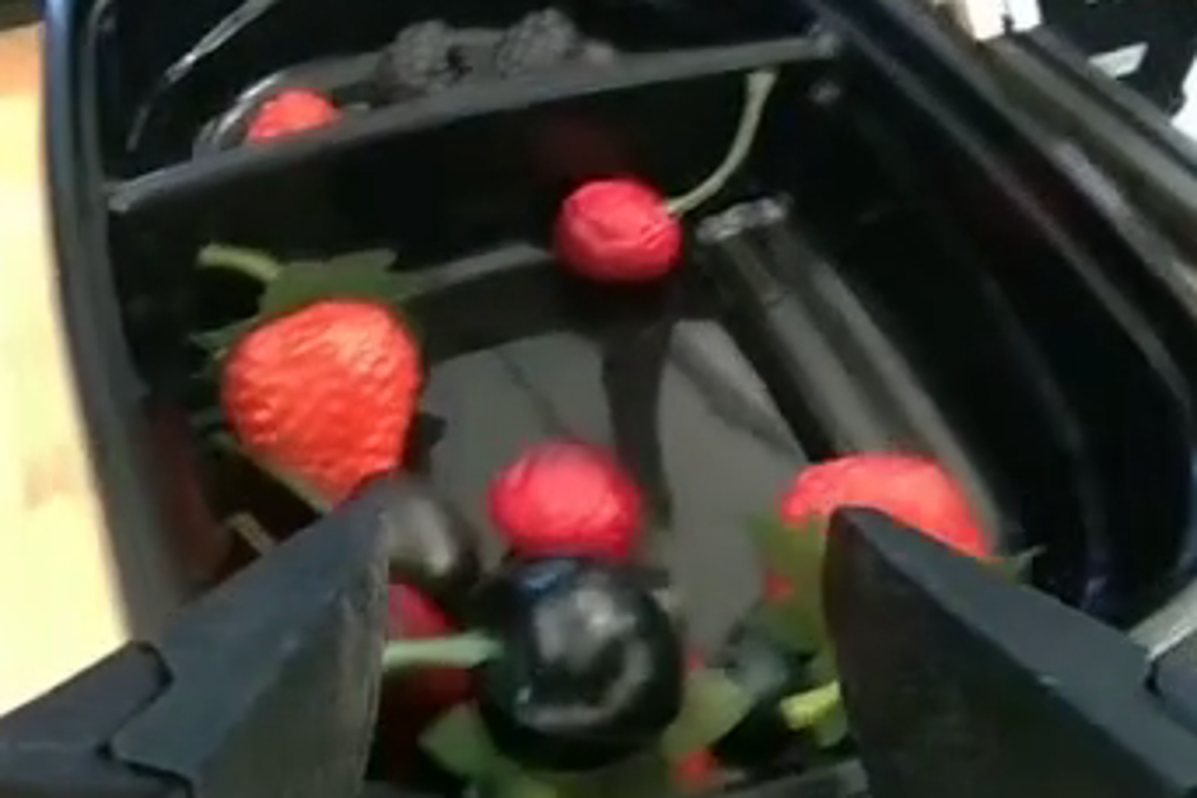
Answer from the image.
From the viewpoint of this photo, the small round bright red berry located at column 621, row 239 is 22 cm away.
